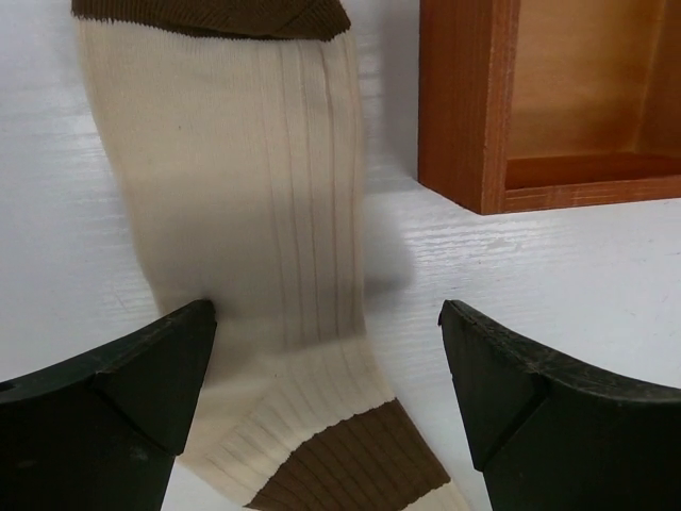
would 0.08 m of forward travel leave the gripper short of the sock near (x=226, y=101) Answer: Nope.
For alignment with the sock near (x=226, y=101), is a left correction of the hand required? Answer: Yep.
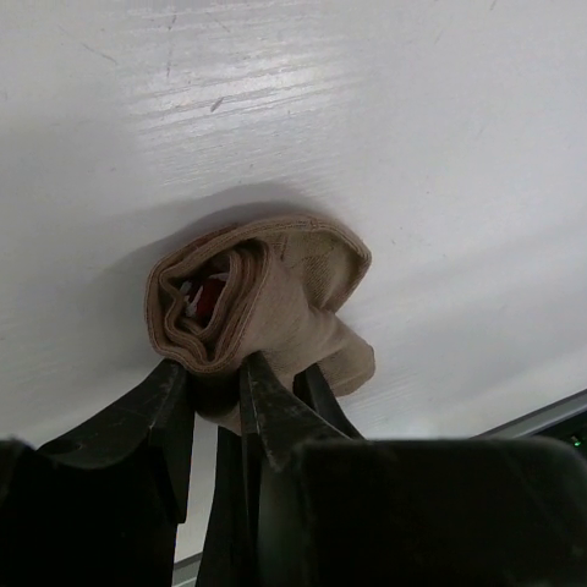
would 0.06 m of forward travel leave the gripper short of the taupe-brown fabric sock near (x=294, y=268) Answer: Nope.
For alignment with the taupe-brown fabric sock near (x=294, y=268), is a left correction of the hand required? Answer: Nope.
